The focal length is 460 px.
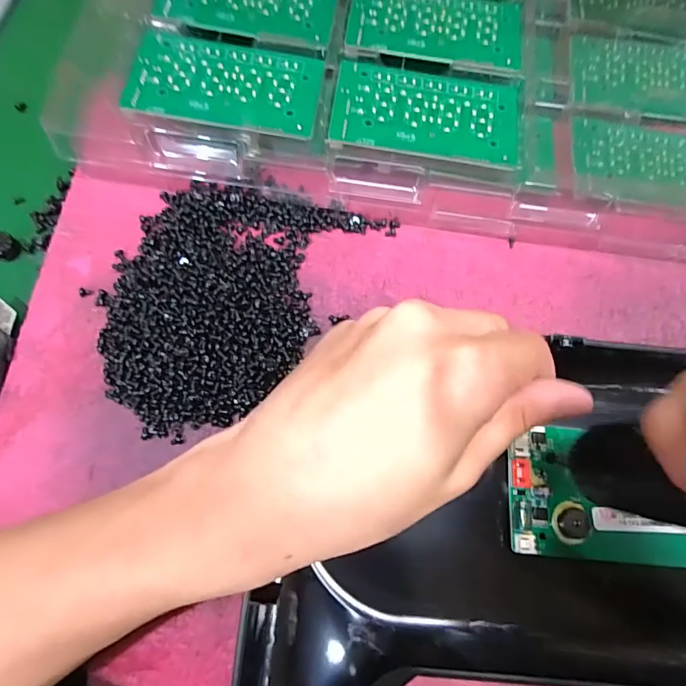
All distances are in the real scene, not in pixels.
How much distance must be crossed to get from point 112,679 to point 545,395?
0.23m

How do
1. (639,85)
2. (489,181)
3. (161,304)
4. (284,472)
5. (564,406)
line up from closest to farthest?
(284,472) → (564,406) → (161,304) → (489,181) → (639,85)

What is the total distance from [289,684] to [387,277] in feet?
0.65

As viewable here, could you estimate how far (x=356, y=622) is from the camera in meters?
0.21

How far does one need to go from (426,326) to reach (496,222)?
0.16 metres

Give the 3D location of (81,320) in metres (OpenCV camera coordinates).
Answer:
(-0.139, -0.012, 0.246)

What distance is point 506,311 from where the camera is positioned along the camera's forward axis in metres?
0.26

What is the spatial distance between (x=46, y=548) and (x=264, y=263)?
16.1cm

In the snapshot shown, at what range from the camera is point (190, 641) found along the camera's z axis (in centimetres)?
20.8

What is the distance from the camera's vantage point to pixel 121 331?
0.780ft

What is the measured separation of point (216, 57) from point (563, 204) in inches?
8.66

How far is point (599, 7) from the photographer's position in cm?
31.6

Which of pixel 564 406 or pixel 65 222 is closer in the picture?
pixel 564 406

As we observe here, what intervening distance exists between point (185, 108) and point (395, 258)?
143 millimetres

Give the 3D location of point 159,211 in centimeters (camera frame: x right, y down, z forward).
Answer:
(-10.5, -7.5, 26.5)

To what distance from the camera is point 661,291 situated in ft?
0.88

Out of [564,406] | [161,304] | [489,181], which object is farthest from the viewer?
[489,181]

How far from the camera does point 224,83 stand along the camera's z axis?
0.865 feet

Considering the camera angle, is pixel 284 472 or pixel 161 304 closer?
pixel 284 472

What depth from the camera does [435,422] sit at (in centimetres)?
13.2

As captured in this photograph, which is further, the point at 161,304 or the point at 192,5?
the point at 192,5

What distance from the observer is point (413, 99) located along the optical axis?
268 mm

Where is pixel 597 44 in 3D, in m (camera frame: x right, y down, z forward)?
(0.169, -0.198, 0.308)
